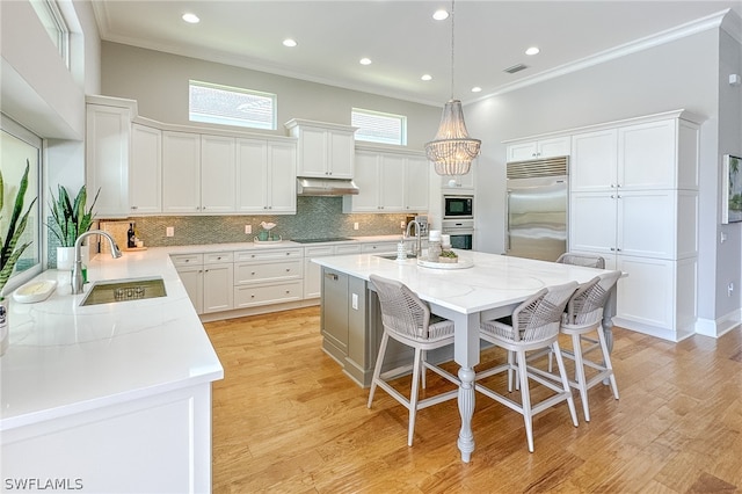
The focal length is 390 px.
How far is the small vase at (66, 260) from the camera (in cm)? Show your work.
Edges: (65, 246), (65, 271)
True size: about 17.0 cm
Size in the image = 271 - 246 = 25 px
Distance from the camera = focal length * true size / size in the image = 390 * 17.0 / 25 = 265.2 cm
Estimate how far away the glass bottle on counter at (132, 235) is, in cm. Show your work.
Edges: (130, 222), (132, 248)
True size: about 29.2 cm
Size in the image = sqrt((132 - 130)^2 + (248 - 222)^2) = 26 px
Distance from the camera = focal length * true size / size in the image = 390 * 29.2 / 26 = 438.0 cm
